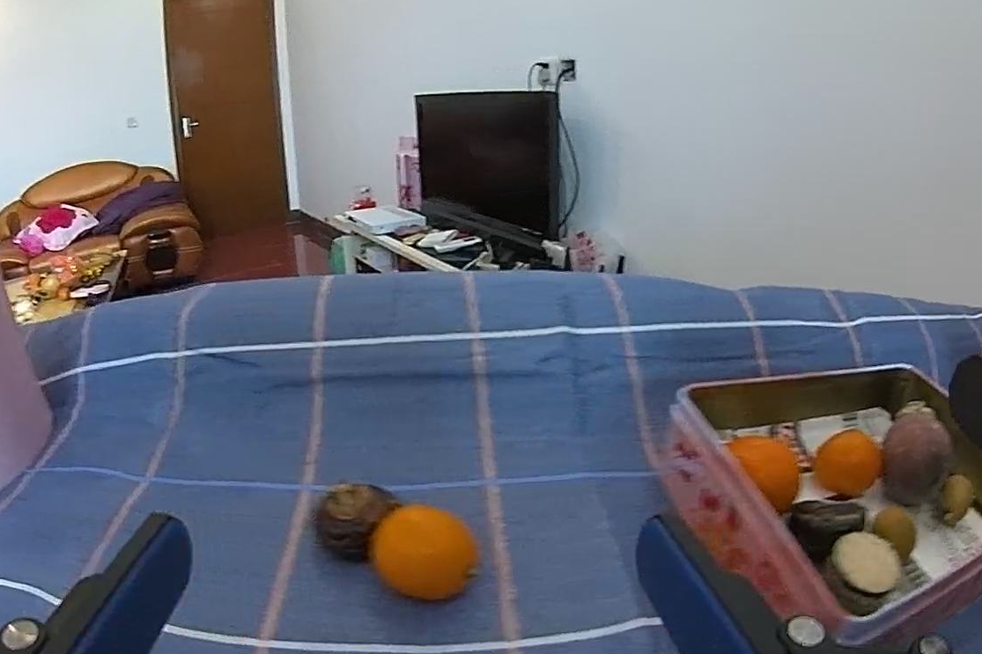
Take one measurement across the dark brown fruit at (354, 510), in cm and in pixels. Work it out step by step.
True span ≈ 3.4 cm
Endpoints: (328, 552), (372, 485)
Span in the image = sqrt((372 - 328)^2 + (552 - 485)^2) = 80 px
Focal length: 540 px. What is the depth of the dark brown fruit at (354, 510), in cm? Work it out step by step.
Depth = focal length * true span / span in the image = 540 * 3.4 / 80 = 22.9 cm
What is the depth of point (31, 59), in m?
2.740
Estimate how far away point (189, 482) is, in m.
0.260
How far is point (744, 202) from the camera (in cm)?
105.9
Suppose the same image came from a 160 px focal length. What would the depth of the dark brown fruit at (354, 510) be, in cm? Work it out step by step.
Depth = focal length * true span / span in the image = 160 * 3.4 / 80 = 6.8 cm
